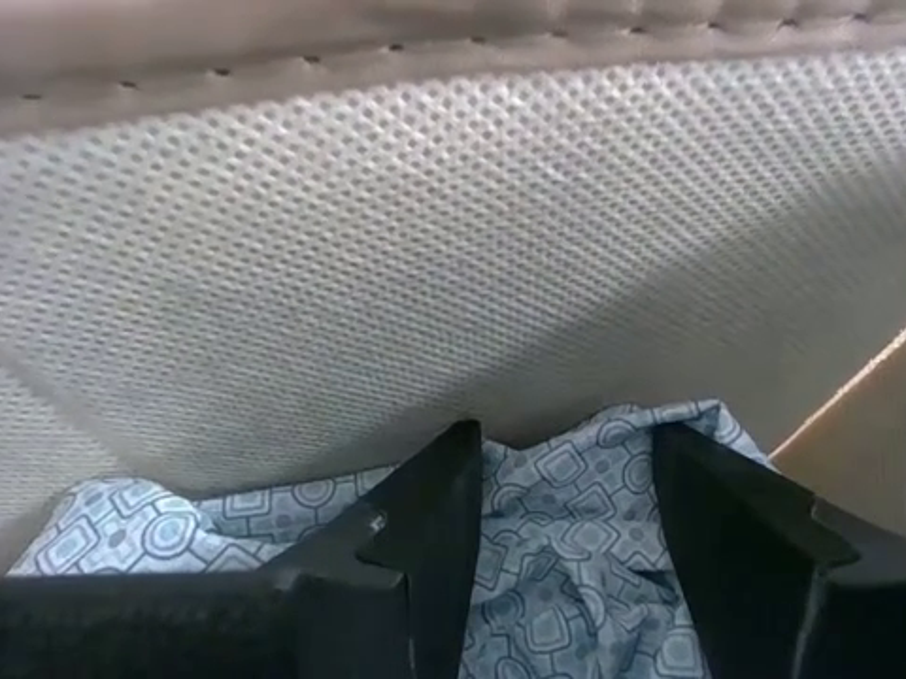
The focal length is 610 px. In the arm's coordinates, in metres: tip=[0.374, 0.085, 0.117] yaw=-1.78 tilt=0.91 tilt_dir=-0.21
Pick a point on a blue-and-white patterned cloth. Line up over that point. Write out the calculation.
Blue-and-white patterned cloth: at (565, 480)
Spot straight below the gripper: (571, 450)
Error right in the picture ≈ -0.001 m
Error up in the picture ≈ -0.004 m
Picture right, in the arm's axes = (cos(yaw), sin(yaw)) = (cos(-1.78), sin(-1.78)) = (-0.208, -0.978)
Picture up, in the arm's axes = (-sin(yaw), cos(yaw)) = (0.978, -0.208)
Move = error right × picture right + error up × picture up = -0.001 × (-0.208, -0.978) + (-0.004) × (0.978, -0.208) = (-0.004, 0.002) m
New position = tip + move = (0.374, 0.085) + (-0.004, 0.002) = (0.370, 0.087) m
Length of the move = √((-0.004)² + 0.002²) = 0.004 m
Lined up before the move (within 0.02 m)? 0.004 < 0.02, so yes
